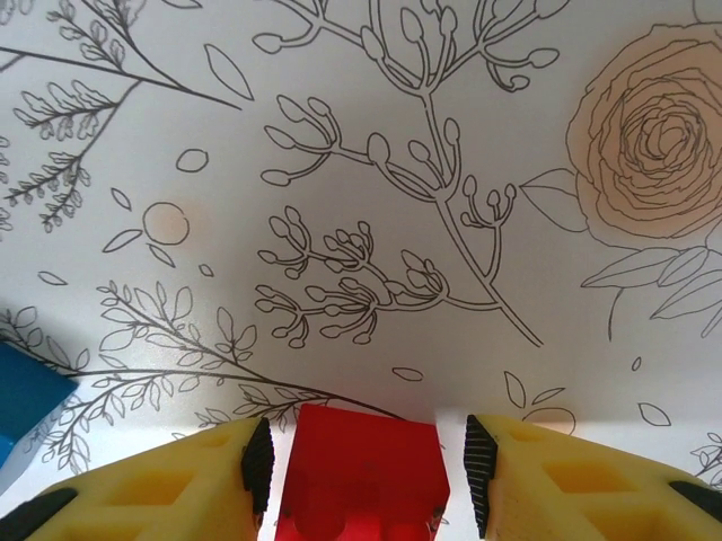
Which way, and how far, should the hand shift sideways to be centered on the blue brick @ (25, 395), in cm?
left 7.0cm
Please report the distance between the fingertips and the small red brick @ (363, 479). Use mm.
10mm
